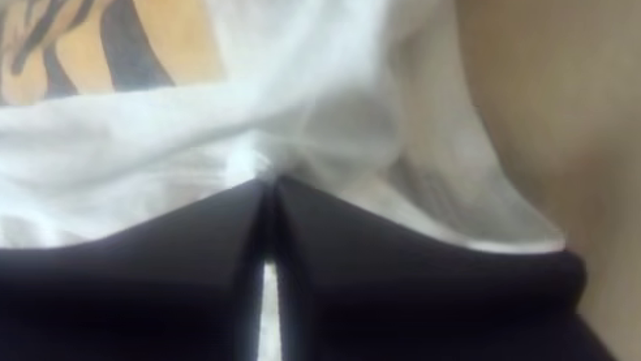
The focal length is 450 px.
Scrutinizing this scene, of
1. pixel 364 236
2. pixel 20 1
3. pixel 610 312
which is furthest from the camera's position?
pixel 20 1

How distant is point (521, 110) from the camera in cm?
15.6

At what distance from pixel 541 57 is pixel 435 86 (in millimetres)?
47

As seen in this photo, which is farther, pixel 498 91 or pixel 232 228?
pixel 498 91

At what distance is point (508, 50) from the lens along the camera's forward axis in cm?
15.9

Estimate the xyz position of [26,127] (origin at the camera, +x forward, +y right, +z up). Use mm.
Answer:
(200, -155, 21)

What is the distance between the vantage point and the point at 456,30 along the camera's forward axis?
0.161 metres

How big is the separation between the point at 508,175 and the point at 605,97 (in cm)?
5.1

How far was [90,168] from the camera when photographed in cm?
18.7

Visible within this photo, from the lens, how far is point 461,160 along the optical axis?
152 millimetres

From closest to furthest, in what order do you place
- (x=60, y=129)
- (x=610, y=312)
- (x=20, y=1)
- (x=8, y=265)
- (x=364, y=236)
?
1. (x=8, y=265)
2. (x=364, y=236)
3. (x=610, y=312)
4. (x=60, y=129)
5. (x=20, y=1)

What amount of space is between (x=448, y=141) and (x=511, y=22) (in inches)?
2.24

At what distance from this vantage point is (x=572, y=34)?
0.152m

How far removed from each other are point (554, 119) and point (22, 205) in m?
0.250

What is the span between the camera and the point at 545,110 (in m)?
0.154

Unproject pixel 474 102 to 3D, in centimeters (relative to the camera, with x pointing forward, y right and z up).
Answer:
(15.9, 5.8, 2.7)

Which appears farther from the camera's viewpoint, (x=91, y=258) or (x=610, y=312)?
(x=610, y=312)

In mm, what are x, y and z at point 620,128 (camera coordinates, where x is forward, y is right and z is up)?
(145, 116, 12)

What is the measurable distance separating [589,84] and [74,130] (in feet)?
0.740

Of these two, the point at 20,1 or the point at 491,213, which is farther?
the point at 20,1

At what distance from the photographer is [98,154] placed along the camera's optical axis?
0.608 ft

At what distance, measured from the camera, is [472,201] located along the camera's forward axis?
150 mm

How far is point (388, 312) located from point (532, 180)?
0.428 ft
